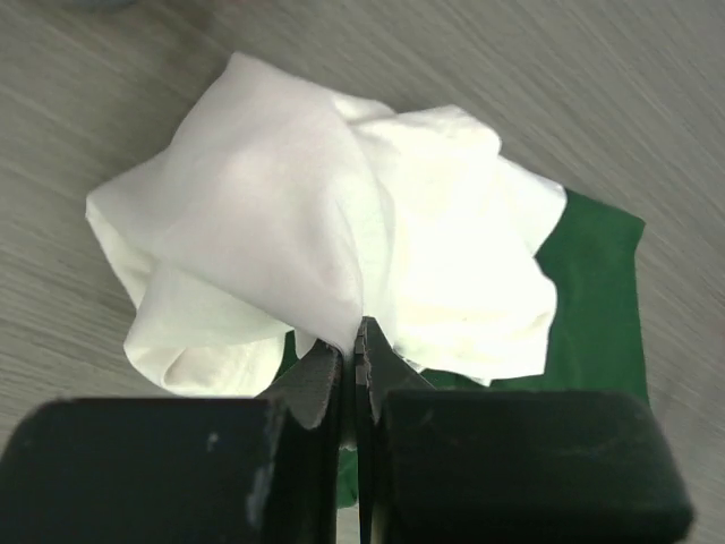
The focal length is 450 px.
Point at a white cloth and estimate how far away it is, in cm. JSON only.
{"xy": [303, 209], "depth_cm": 15.3}
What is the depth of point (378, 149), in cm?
22.5
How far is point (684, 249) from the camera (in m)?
0.41
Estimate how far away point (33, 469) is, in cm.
3.0
